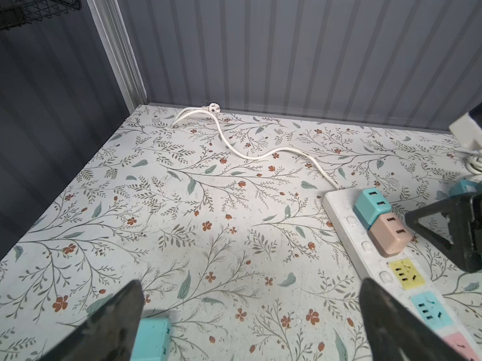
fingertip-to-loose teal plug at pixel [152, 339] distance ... 225 millimetres.
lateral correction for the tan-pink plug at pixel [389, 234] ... Right.
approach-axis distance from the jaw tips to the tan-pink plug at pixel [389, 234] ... 155 millimetres.
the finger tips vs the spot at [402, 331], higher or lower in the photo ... Higher.
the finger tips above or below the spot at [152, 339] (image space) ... Above.
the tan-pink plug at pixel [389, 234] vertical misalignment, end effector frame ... Down: 114 millimetres.
